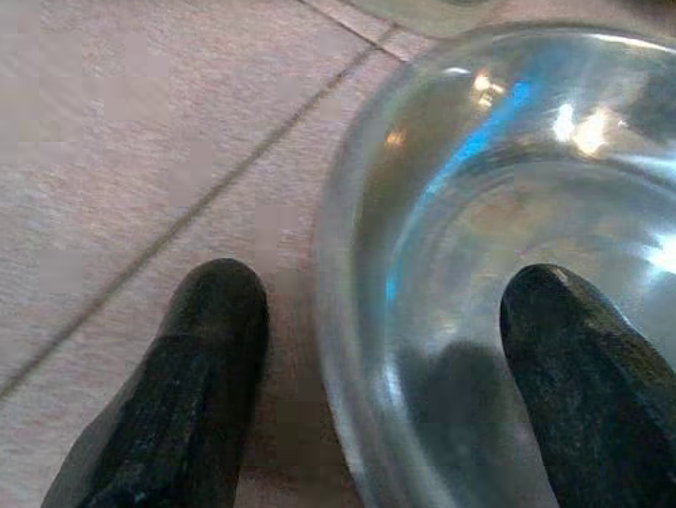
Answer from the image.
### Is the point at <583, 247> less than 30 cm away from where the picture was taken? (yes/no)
Yes

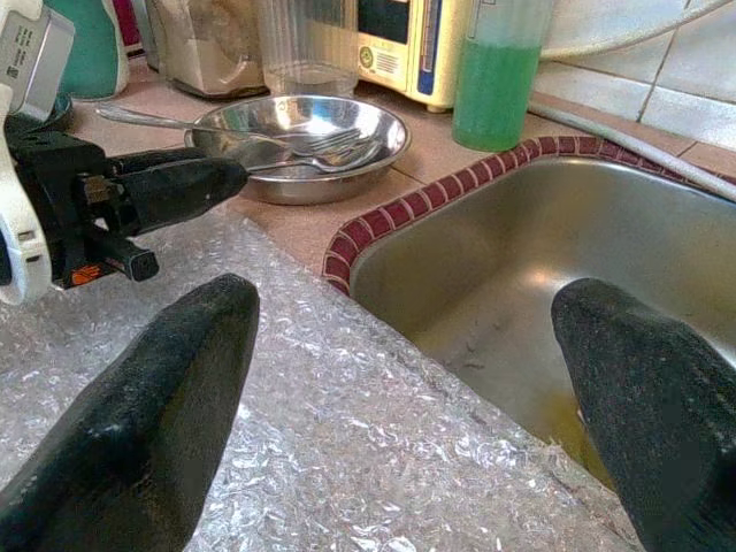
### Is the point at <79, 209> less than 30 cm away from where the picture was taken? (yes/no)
Yes

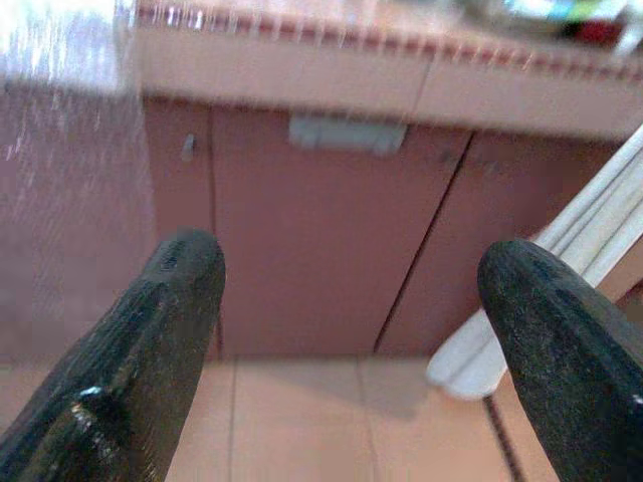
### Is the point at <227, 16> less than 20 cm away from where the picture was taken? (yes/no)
No

